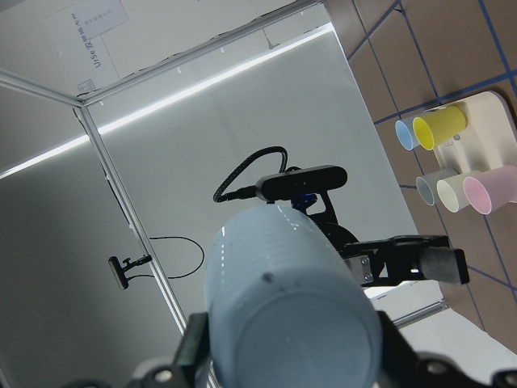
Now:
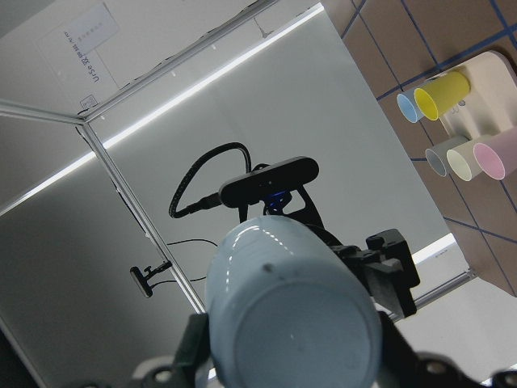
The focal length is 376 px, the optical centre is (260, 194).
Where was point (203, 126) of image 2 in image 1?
[198, 126]
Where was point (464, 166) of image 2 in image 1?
[453, 197]
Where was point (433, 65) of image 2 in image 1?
[433, 97]
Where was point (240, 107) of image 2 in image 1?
[238, 112]
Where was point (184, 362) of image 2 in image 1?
on the gripper
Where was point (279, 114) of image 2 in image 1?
[275, 125]
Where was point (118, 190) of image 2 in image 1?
[107, 177]
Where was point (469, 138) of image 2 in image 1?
[459, 172]
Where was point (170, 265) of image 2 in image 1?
[150, 259]
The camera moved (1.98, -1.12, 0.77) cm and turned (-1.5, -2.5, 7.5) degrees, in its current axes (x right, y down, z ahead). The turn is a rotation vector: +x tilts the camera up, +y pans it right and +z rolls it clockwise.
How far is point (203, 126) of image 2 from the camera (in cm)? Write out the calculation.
Same point in image 1: (198, 126)
Lens distortion: small
With the camera's turn undone = (198, 126) rotated by (1.5, 2.5, -7.5) degrees = (205, 124)
Parallax in x = 205 - 203 = 2 px, too small to triangulate
Depth ≈ 234.2 cm
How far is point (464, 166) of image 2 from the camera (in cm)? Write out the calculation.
Same point in image 1: (453, 197)
Lens distortion: small
With the camera's turn undone = (453, 197) rotated by (1.5, 2.5, -7.5) degrees = (472, 160)
Parallax in x = 472 - 464 = 8 px, too small to triangulate
Depth ≈ 77.4 cm
